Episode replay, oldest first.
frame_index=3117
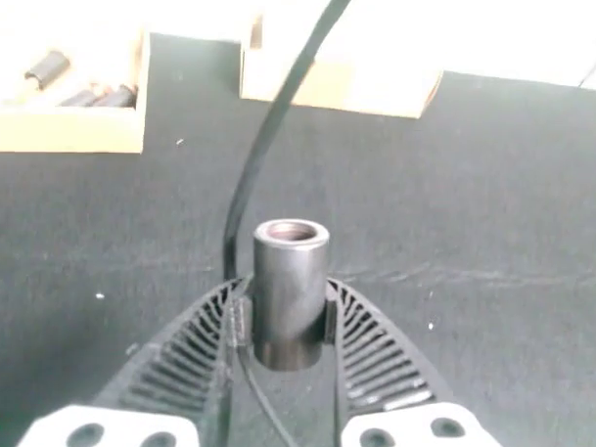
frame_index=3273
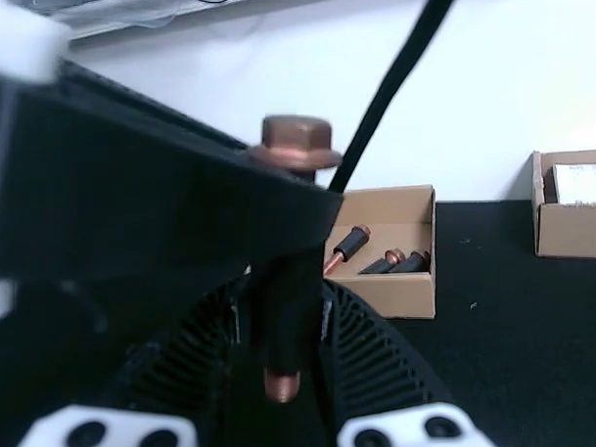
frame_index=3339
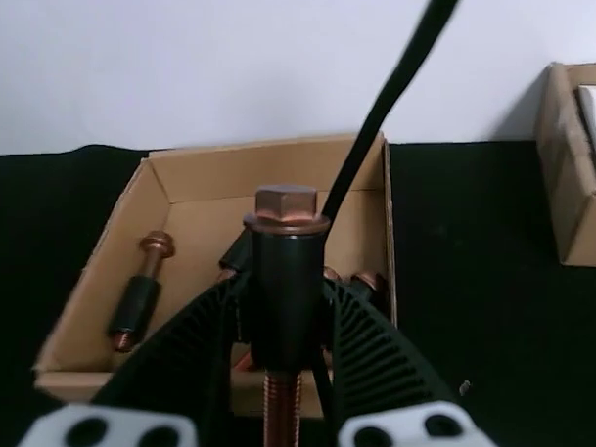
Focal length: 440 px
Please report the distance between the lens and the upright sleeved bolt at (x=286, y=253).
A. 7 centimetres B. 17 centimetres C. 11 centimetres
C.
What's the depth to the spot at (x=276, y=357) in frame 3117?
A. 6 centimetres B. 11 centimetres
B.
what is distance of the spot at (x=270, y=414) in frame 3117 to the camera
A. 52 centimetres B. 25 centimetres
B.
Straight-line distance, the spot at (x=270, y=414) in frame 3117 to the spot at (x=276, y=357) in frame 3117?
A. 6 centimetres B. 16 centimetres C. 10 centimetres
B.
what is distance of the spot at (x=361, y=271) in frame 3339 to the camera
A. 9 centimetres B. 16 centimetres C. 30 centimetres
C.
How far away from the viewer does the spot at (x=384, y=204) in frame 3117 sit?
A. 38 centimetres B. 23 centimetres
A.
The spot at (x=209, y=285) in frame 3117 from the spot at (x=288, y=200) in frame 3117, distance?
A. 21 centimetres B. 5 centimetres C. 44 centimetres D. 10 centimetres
D.
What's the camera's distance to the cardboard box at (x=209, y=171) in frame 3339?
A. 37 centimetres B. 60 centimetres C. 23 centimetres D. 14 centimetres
A.
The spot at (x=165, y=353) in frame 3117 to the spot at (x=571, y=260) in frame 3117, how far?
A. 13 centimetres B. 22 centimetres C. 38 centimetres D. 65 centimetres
C.
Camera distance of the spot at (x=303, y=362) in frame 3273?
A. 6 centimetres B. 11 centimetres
B.
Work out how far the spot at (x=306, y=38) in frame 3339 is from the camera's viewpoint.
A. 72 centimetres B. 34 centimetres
B.
